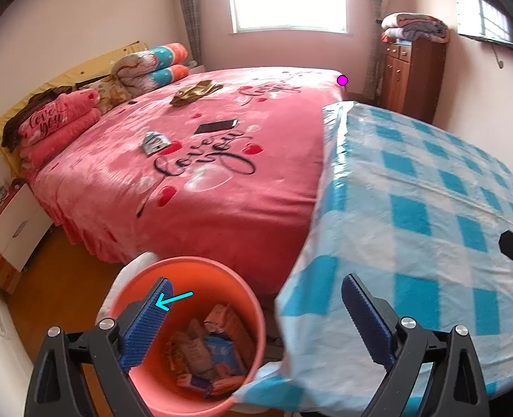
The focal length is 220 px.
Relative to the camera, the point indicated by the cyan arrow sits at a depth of 3.5 inches.
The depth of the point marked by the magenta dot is 50.4 inches.
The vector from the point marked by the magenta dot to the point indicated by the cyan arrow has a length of 66.1 inches.
